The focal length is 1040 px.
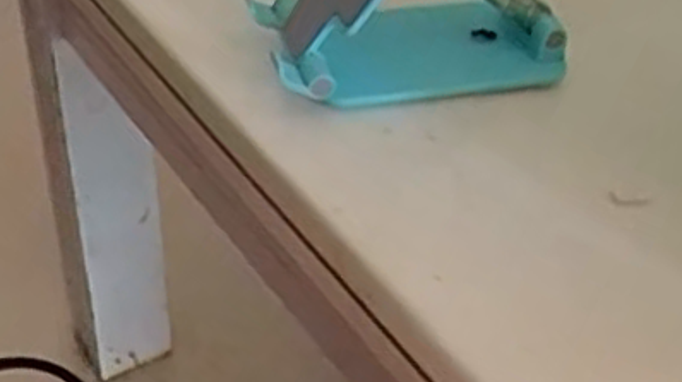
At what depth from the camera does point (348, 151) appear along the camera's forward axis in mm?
401

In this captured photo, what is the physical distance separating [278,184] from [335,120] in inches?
1.46

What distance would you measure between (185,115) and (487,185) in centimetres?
14.2

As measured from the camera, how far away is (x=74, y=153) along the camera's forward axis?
0.739 metres

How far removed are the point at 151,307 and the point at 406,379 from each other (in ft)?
1.821

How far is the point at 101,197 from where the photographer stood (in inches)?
30.32

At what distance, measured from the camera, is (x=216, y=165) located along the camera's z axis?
1.464 ft

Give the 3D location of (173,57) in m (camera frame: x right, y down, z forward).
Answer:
(-0.073, -0.058, 0.451)

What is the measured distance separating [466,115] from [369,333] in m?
0.103

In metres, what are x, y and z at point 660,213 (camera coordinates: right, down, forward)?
(0.119, 0.008, 0.388)

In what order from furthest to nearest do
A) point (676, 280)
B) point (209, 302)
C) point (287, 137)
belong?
point (209, 302), point (287, 137), point (676, 280)

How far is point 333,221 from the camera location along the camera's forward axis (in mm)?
371

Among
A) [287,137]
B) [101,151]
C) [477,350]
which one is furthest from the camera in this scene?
[101,151]

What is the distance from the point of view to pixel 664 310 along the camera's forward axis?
0.348 m

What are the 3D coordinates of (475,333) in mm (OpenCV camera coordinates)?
(43, 45, 332)

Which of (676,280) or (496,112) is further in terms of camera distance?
(496,112)

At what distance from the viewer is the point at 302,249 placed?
0.398 meters

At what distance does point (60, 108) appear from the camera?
724 millimetres

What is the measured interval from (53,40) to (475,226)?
40.5cm

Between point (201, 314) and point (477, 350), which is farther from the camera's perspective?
point (201, 314)

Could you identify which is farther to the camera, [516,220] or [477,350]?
[516,220]

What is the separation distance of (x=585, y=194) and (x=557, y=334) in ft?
0.240

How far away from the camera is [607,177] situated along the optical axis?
394 mm
